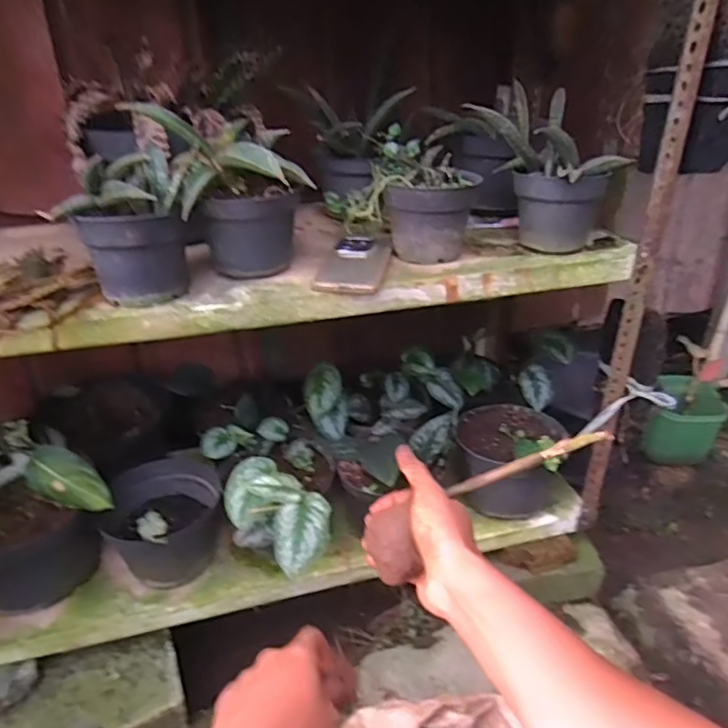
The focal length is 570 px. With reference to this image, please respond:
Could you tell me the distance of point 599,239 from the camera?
80.1 centimetres

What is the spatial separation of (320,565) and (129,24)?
89.8 centimetres

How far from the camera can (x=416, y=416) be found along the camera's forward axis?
3.297 feet

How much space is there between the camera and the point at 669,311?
1.445 meters

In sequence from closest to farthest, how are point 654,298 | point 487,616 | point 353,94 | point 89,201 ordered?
1. point 487,616
2. point 89,201
3. point 353,94
4. point 654,298

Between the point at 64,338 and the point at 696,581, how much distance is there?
1.092 meters

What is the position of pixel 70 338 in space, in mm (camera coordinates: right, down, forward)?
(-308, -27, 603)

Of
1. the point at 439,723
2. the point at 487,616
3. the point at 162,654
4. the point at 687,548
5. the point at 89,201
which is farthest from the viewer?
the point at 687,548

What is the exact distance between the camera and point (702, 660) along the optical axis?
36.12 inches

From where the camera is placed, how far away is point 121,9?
0.891 meters

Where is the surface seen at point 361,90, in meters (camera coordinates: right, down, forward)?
(-0.005, -0.478, 1.001)

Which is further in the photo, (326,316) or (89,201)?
(326,316)

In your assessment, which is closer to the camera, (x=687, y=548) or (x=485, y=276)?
(x=485, y=276)

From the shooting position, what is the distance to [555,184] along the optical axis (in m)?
0.681

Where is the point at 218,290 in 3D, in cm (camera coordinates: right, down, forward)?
(-16.8, -8.5, 66.3)

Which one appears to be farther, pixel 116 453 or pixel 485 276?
pixel 116 453

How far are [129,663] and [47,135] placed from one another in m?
0.823

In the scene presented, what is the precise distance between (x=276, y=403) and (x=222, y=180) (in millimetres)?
510

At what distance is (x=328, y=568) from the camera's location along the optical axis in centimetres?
88.0

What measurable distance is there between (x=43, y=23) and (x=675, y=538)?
1541mm

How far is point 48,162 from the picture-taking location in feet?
3.050

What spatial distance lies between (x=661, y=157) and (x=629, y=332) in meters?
0.235

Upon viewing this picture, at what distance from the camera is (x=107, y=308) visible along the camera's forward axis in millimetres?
613
